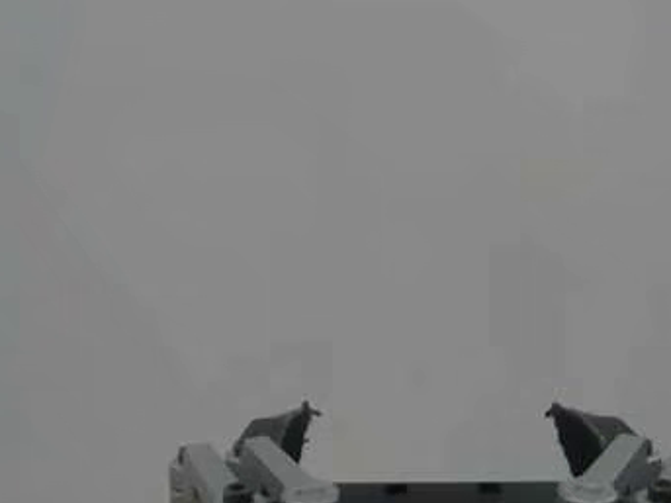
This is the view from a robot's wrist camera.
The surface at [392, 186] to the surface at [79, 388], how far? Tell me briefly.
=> ~35.0 cm
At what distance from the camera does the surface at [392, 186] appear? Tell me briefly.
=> I'd say 62.3 cm.
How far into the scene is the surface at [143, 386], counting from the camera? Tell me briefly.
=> The depth is 62.0 cm.
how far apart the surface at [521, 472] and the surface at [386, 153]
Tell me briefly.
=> Just about 33.4 cm.
